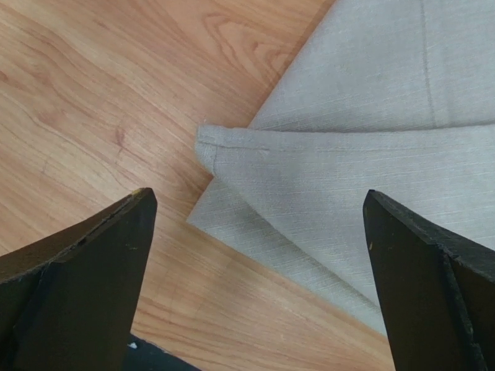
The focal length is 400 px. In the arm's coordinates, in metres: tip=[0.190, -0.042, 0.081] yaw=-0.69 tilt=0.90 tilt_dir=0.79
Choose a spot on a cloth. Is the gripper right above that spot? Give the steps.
Cloth: at (461, 97)
Where the gripper would land: (246, 190)
Error right in the picture ≈ 0.124 m
Error up in the picture ≈ 0.053 m
Picture right, in the arm's axes = (cos(yaw), sin(yaw)) = (cos(-0.69), sin(-0.69)) = (0.771, -0.637)
Picture up, in the arm's axes = (-sin(yaw), cos(yaw)) = (0.637, 0.771)
Move = error right * picture right + error up * picture up = 0.124 * (0.771, -0.637) + 0.053 * (0.637, 0.771) = (0.129, -0.038) m
New position = tip + move = (0.190, -0.042) + (0.129, -0.038) = (0.319, -0.080) m
Distance to move = sqrt(0.129^2 + (-0.038)^2) = 0.134 m
Lined up (within 0.02 m)? 0.134 >= 0.02, so no
